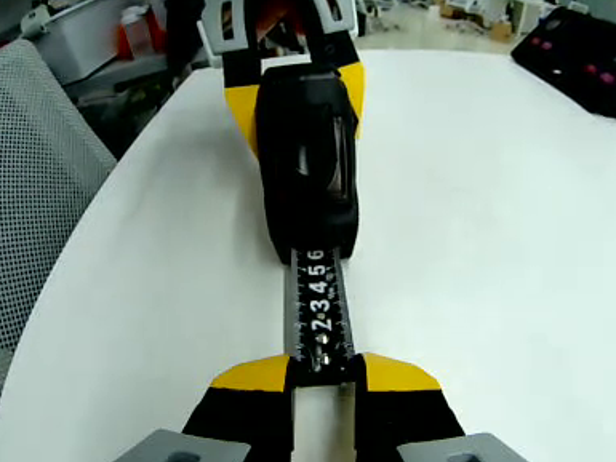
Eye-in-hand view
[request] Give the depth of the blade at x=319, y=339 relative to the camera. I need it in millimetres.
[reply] 120
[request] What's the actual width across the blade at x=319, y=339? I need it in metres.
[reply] 0.024
